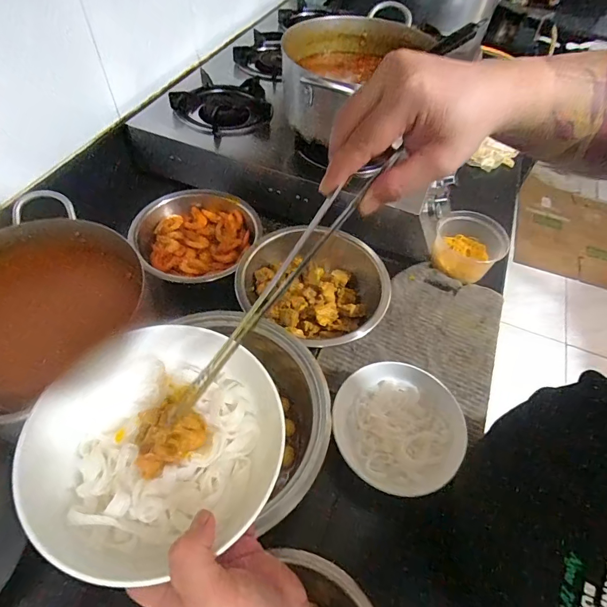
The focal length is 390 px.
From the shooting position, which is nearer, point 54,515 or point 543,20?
point 54,515

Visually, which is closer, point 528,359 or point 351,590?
point 351,590

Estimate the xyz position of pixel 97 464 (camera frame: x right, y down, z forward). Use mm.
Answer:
(-148, 116, 279)

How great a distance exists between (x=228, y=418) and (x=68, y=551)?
125mm

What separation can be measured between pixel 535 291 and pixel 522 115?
1.73m

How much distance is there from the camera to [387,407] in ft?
1.80

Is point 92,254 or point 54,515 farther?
point 92,254

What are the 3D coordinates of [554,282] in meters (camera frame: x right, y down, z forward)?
(1.140, -0.096, 1.768)

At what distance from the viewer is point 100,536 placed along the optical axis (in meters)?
0.25

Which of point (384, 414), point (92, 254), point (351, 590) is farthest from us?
point (92, 254)

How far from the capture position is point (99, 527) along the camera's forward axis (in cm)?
25.7

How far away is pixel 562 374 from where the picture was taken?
1573mm

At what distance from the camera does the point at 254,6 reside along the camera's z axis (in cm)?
132.7

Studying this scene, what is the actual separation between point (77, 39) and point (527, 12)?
1.61m

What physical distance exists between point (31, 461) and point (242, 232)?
1.726 ft

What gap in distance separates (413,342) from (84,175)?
0.72 meters

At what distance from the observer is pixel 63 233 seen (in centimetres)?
59.6

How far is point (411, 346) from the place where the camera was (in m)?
0.65

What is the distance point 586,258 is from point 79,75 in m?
2.20

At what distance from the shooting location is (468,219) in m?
0.74

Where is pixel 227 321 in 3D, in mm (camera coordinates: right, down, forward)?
(-102, 24, 523)

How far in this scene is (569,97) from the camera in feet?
0.88

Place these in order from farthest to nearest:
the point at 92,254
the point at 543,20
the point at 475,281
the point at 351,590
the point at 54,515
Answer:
1. the point at 543,20
2. the point at 475,281
3. the point at 92,254
4. the point at 351,590
5. the point at 54,515
